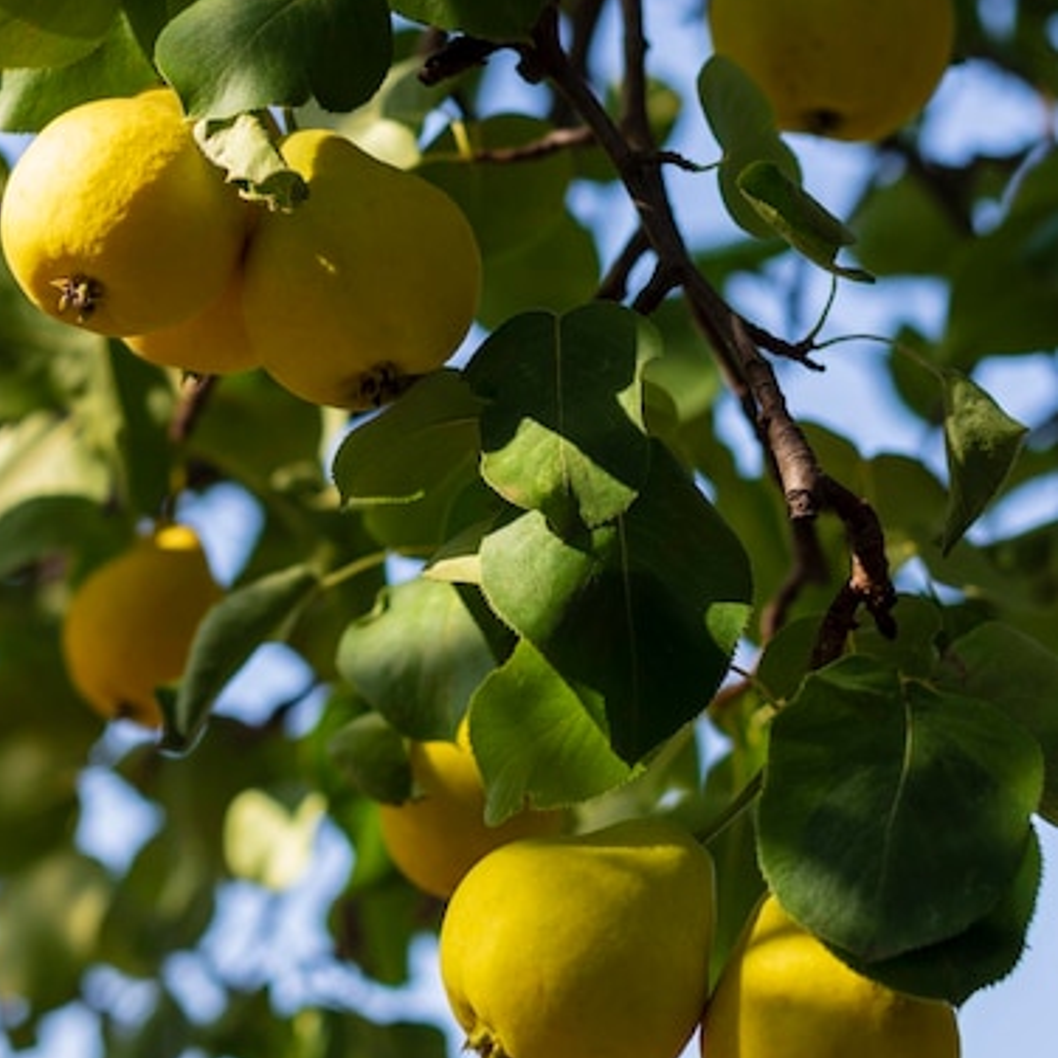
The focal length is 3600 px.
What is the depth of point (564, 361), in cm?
91.3
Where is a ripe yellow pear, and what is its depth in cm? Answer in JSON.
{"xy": [581, 958], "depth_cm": 87.3}
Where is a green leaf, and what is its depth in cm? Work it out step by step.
Location: (628, 606)
Opposite edges: (527, 513), (713, 690)
Size in the image = √((713 − 527)² + (690 − 513)²) = 257 px
Physical size ≈ 6.4 cm
Distance = focal length × physical size / size in the image = 3600 × 6.4 / 257 = 89.6 cm
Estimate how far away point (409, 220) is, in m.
0.927
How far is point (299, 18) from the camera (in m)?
0.920
